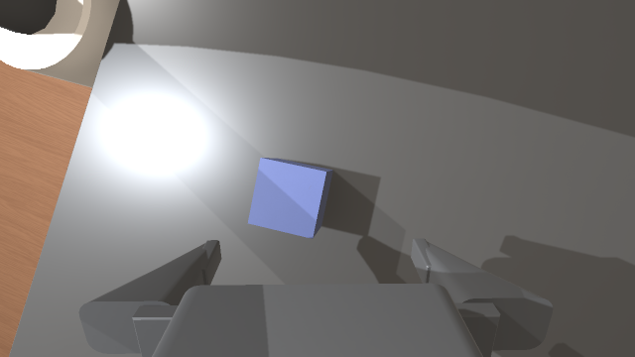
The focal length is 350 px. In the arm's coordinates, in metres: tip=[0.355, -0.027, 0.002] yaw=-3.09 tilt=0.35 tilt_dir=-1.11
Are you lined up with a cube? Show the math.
Cube: pixel (290, 196)
Where the gripper would land: (332, 220)
Offset right in the picture ≈ -0.020 m
Offset up in the picture ≈ 0.019 m
Picture right, in the arm's axes = (cos(yaw), sin(yaw)) = (cos(-3.09), sin(-3.09)) = (-0.999, -0.052)
Picture up, in the arm's axes = (-sin(yaw), cos(yaw)) = (0.052, -0.999)
Move = offset right × picture right + offset up × picture up = -0.020 × (-0.999, -0.052) + 0.019 × (0.052, -0.999) = (0.021, -0.018) m
Target = tip + move = (0.355, -0.027) + (0.021, -0.018) = (0.376, -0.045) m
Length of the move = √(0.021² + (-0.018)²) = 0.028 m
Lined up (within 0.02 m)? 0.028 ≥ 0.02, so no
